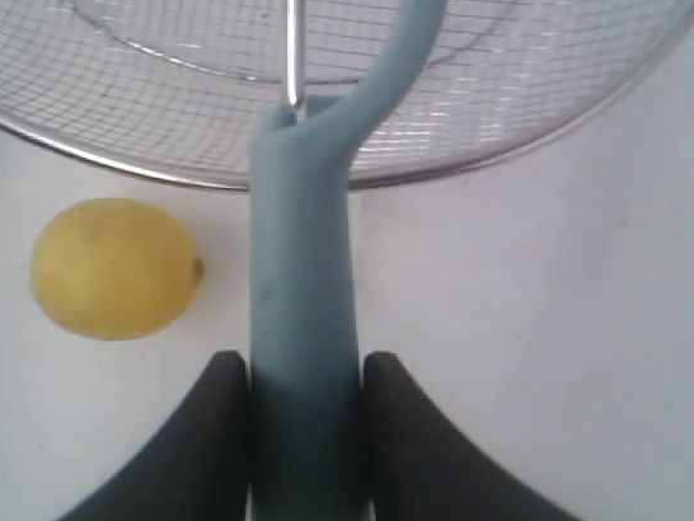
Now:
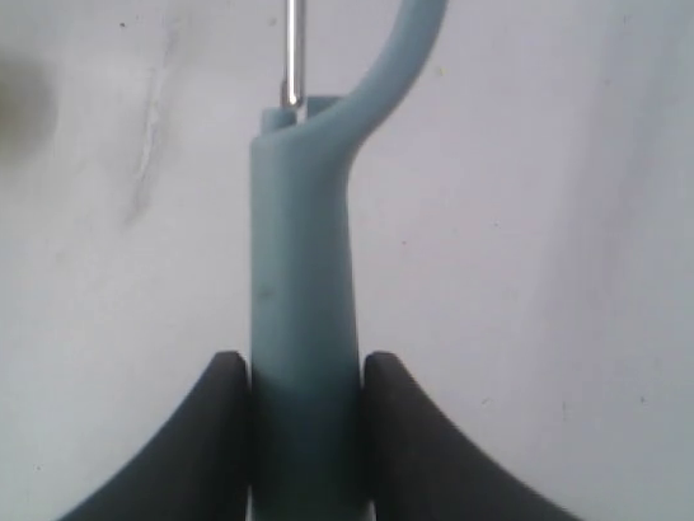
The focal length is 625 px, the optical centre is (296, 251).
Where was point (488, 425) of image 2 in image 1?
out of view
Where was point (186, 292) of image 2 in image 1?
hidden
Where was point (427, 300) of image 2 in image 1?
[610, 433]
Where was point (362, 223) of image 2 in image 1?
[543, 365]
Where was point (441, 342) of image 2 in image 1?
[625, 470]
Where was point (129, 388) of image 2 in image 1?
out of view
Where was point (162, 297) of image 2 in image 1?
hidden
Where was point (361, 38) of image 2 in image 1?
[533, 200]
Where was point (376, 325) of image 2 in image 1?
[562, 458]
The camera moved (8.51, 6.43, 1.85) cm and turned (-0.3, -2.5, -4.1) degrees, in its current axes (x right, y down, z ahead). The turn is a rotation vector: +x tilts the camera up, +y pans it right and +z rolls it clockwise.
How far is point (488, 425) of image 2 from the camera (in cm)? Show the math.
In image 1: out of view, so can't triangulate
Depth ≈ 23.5 cm
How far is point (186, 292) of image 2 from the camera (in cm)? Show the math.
In image 1: hidden, so can't triangulate
Depth ≈ 25.4 cm
